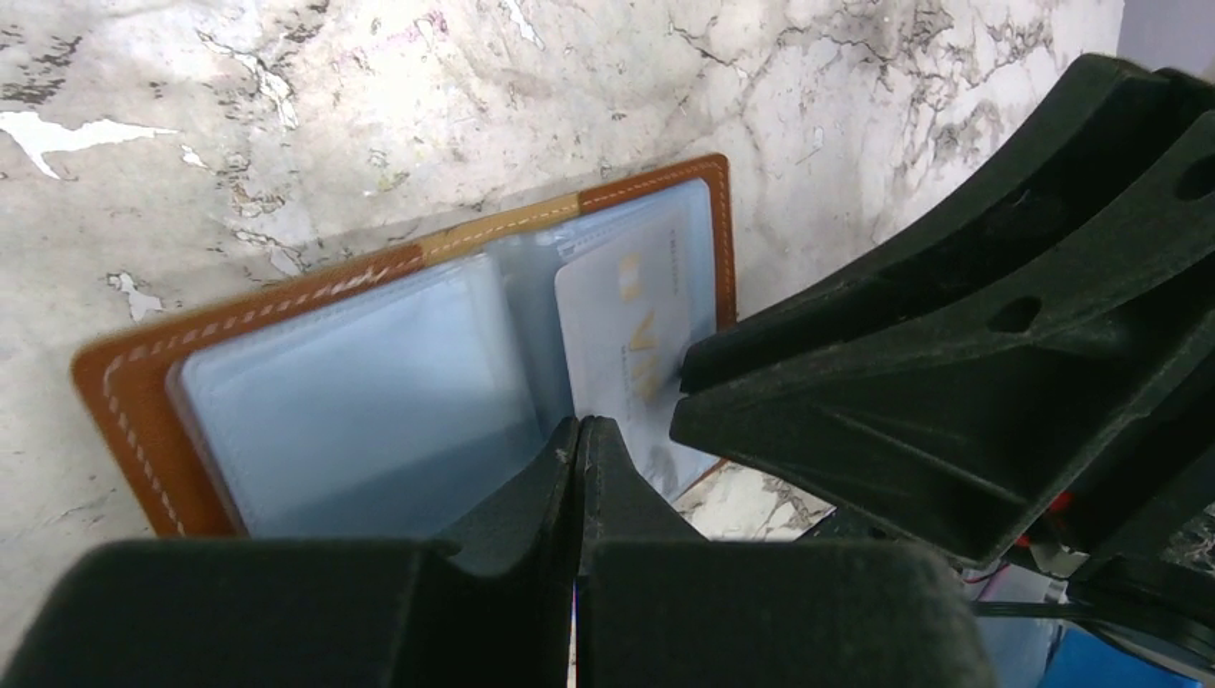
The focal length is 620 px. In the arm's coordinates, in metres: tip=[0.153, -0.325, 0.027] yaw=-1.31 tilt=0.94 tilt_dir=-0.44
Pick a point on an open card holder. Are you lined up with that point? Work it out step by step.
Open card holder: pixel (373, 389)
Where the gripper would land if lowered vertically: (538, 411)
Error right in the picture ≈ -0.047 m
Error up in the picture ≈ 0.018 m
Picture right, in the arm's axes = (cos(yaw), sin(yaw)) = (cos(-1.31), sin(-1.31)) = (0.258, -0.966)
Picture up, in the arm's axes = (-sin(yaw), cos(yaw)) = (0.966, 0.258)
Move = error right * picture right + error up * picture up = -0.047 * (0.258, -0.966) + 0.018 * (0.966, 0.258) = (0.005, 0.050) m
Target = tip + move = (0.153, -0.325) + (0.005, 0.050) = (0.158, -0.275) m
Distance to move = sqrt(0.005^2 + 0.050^2) = 0.050 m
Lined up (within 0.02 m)? 0.050 >= 0.02, so no
